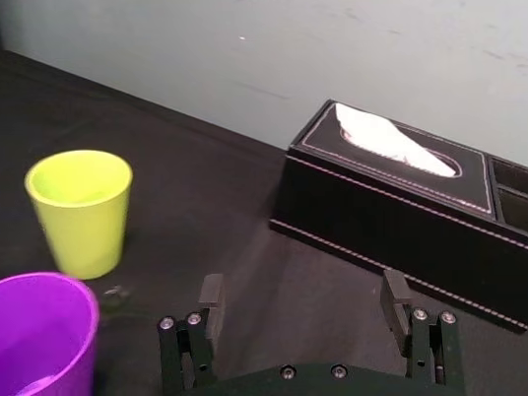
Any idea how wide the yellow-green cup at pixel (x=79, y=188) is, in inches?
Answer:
Approximately 2.3in
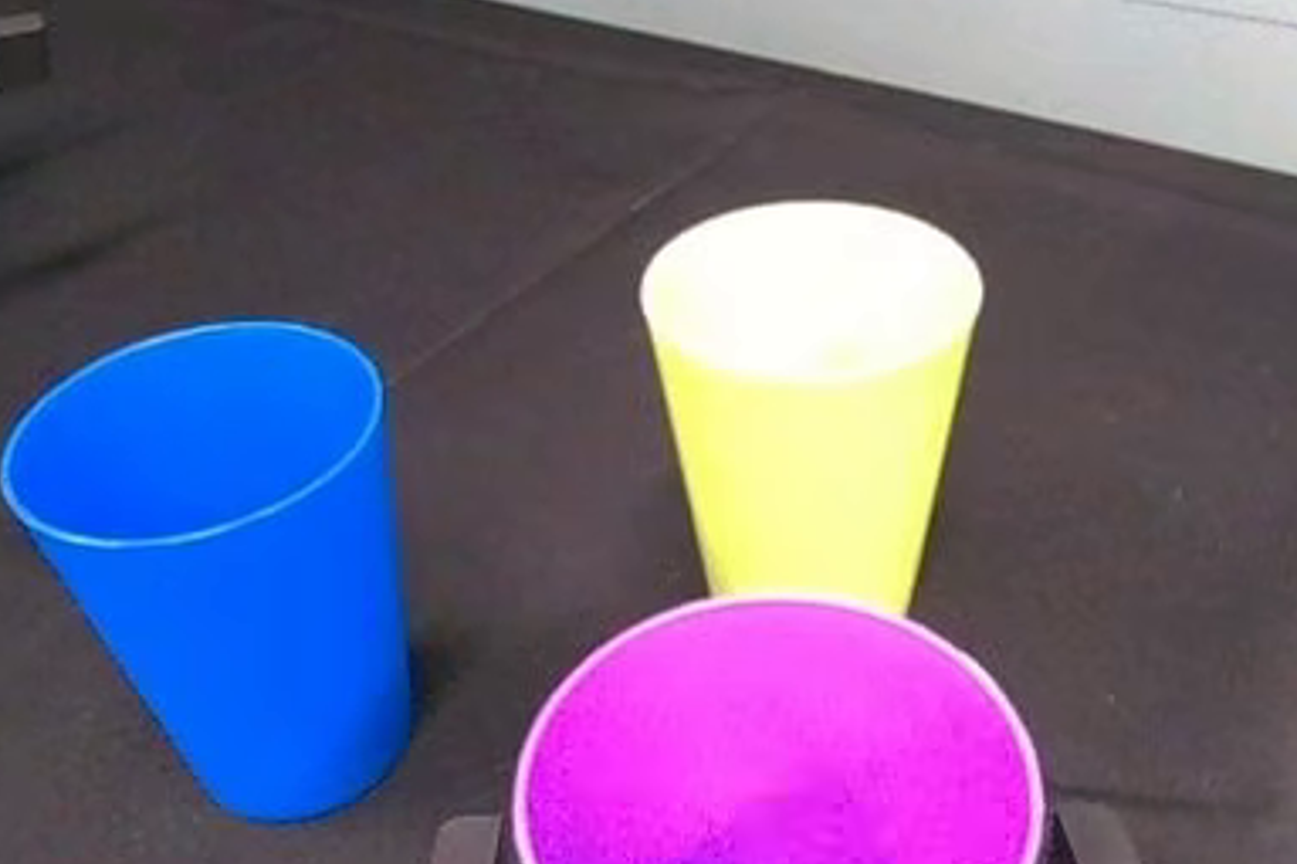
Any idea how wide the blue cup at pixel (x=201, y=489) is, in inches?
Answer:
Approximately 2.2in
